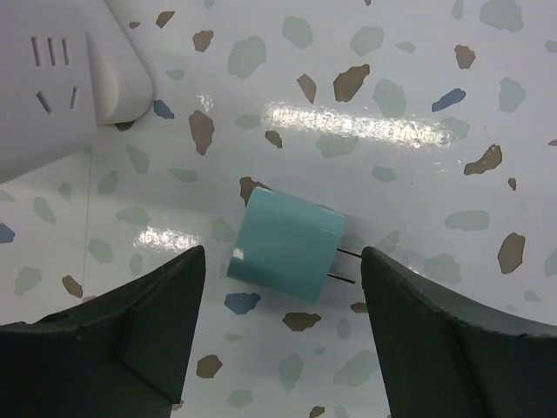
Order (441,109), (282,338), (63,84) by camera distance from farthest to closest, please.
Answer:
1. (282,338)
2. (441,109)
3. (63,84)

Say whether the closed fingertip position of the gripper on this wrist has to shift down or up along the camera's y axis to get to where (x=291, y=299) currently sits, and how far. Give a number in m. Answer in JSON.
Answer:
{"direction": "down", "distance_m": 0.026}

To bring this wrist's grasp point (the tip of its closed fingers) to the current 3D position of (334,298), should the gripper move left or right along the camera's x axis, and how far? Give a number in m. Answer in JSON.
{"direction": "right", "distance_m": 0.027}

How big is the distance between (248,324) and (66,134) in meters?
0.120

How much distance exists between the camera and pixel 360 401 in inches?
7.19

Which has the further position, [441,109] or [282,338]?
[282,338]

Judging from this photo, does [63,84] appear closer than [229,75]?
Yes

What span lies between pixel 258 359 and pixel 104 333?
126mm

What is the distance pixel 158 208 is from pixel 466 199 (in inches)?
5.97

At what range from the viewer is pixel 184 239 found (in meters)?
0.175

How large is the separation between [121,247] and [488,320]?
0.549 ft

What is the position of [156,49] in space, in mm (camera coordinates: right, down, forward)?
(-62, -79, 162)

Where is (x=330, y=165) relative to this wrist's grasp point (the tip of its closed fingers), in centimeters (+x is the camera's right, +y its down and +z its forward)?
(2.3, -4.1, 1.6)

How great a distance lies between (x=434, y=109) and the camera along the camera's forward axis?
0.521 ft

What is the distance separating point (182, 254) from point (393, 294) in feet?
0.262

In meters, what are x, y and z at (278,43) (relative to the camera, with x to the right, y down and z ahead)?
(-0.003, -0.079, 0.159)

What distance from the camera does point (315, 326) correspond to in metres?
0.178

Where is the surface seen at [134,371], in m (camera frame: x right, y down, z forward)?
(-0.037, 0.039, 0.084)

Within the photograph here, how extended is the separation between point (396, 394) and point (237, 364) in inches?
4.09

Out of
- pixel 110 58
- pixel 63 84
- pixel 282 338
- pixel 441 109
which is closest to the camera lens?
pixel 63 84

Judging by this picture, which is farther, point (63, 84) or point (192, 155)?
point (192, 155)

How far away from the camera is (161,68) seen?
0.163m

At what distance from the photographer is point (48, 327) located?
0.062 m

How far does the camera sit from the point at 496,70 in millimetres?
155

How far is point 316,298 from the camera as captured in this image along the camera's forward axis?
0.148m

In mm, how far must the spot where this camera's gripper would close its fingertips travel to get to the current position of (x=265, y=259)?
8

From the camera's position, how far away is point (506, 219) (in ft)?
0.539
